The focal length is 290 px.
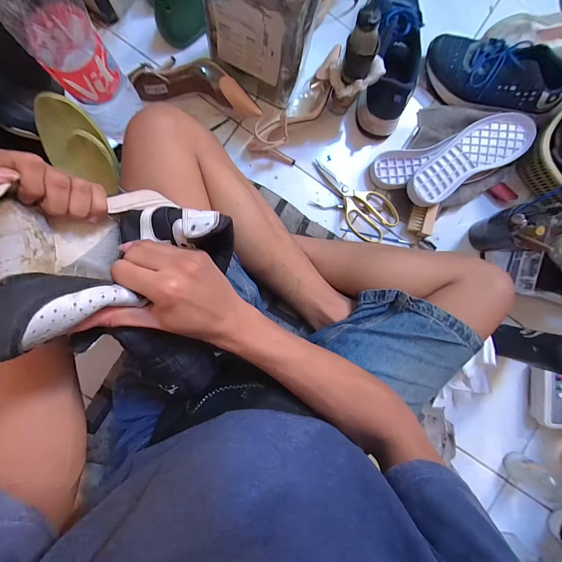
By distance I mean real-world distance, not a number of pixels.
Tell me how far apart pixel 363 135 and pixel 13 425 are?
693mm

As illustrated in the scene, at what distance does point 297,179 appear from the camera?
58.2 cm

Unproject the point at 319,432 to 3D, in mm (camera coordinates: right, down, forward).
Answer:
(41, 160, 302)

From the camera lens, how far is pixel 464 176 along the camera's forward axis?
1.834 ft

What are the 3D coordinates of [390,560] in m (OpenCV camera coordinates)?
(0.078, 0.200, 0.204)

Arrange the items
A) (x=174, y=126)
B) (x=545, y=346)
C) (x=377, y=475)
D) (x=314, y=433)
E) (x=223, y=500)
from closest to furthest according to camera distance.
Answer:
(x=223, y=500), (x=377, y=475), (x=314, y=433), (x=174, y=126), (x=545, y=346)

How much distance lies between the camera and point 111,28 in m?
0.543

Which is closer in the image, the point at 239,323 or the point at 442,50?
the point at 239,323

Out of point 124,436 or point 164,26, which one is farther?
point 164,26

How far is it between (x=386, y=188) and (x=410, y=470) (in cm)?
49.8

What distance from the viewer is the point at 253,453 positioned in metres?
0.256

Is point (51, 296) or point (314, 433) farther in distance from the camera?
point (314, 433)

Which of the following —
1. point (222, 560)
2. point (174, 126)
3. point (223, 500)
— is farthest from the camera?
point (174, 126)

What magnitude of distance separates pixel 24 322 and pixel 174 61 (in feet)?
1.915

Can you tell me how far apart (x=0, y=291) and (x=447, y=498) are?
368mm

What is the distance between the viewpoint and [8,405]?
271 millimetres

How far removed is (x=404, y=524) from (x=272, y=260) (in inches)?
13.14

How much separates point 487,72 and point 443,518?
71.2 centimetres

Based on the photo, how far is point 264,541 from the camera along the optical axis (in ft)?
0.626

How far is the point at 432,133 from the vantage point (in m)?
0.584

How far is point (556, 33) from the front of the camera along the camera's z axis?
58.6cm

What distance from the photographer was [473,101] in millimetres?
563

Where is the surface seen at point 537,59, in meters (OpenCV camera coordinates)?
(0.458, -0.395, 0.510)
